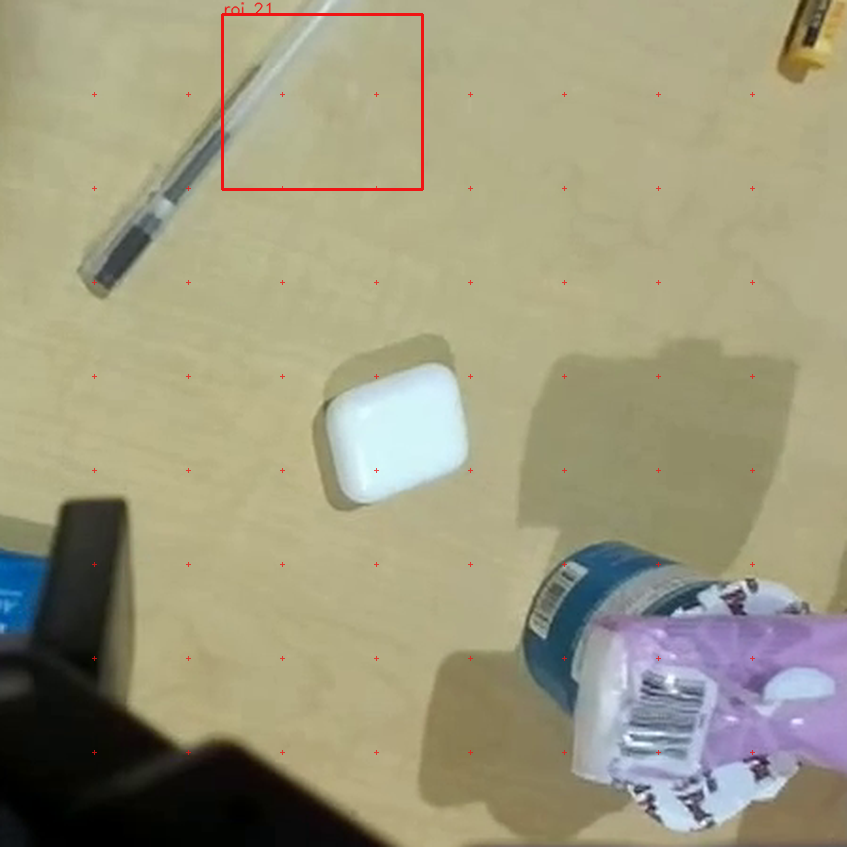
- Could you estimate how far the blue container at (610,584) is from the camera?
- Around 21.2 inches
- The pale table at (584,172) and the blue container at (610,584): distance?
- Around 6.3 inches
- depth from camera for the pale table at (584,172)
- Around 20.5 inches
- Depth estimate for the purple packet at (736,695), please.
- Around 18.1 inches
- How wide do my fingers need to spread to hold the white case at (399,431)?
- Around 2.2 inches
